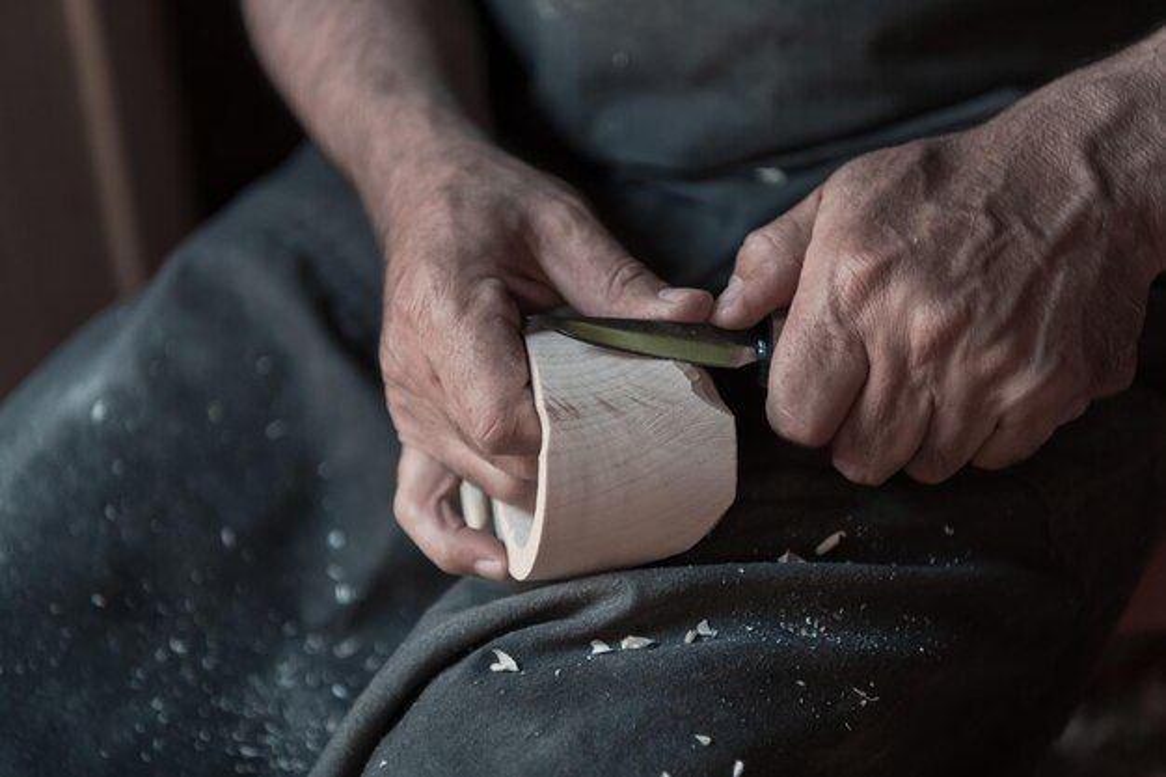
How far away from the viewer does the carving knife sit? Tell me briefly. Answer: Maybe 0.787 m.
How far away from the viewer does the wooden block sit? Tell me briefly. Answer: Maybe 0.765 m.
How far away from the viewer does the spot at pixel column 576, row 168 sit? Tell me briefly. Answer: Maybe 0.963 m.
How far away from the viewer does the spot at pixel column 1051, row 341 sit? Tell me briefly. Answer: Maybe 0.804 m.
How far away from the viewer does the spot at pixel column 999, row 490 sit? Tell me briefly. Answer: Maybe 0.837 m.
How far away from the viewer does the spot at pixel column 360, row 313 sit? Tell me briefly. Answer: Maybe 0.957 m.
